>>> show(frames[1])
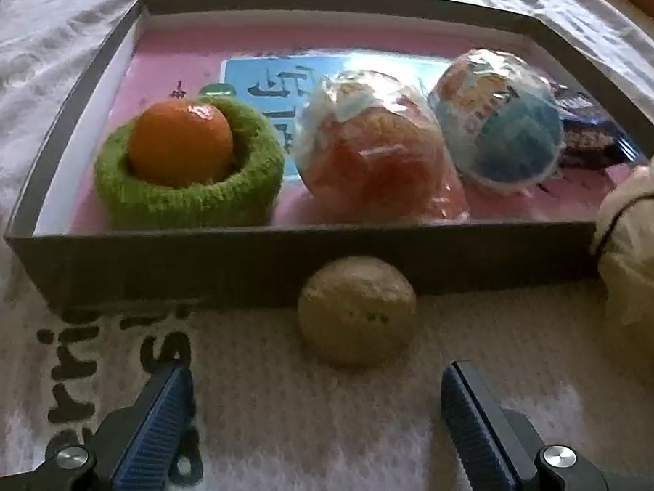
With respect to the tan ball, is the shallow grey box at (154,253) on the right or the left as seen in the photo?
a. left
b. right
a
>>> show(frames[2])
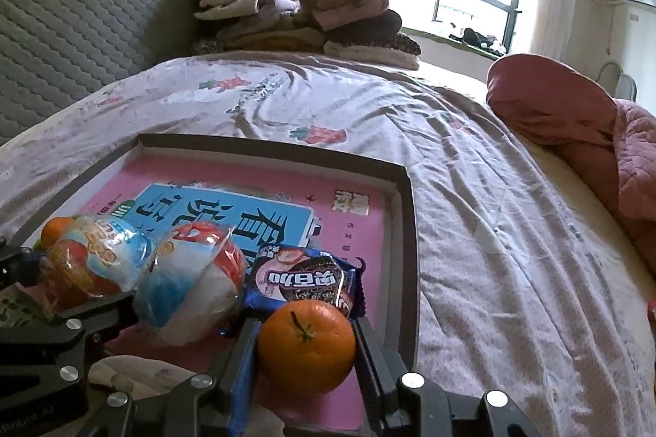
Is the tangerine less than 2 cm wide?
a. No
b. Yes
a
